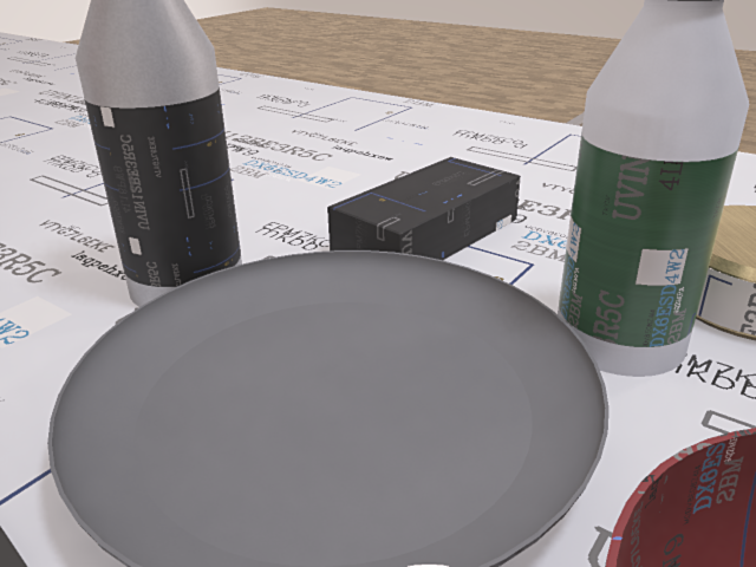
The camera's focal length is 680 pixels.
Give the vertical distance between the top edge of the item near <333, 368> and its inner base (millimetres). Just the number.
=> 16
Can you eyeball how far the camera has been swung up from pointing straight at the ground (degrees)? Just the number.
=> 61
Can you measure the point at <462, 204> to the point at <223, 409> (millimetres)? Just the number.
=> 180
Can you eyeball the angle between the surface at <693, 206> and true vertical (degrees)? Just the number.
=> 0
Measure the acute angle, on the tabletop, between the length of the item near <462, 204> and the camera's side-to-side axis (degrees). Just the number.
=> 47
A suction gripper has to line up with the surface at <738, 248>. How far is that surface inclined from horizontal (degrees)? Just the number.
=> 0
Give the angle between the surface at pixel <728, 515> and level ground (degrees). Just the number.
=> 75
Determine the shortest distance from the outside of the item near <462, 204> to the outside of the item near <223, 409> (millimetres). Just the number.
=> 4
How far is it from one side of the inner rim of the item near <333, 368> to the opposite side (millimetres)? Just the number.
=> 198
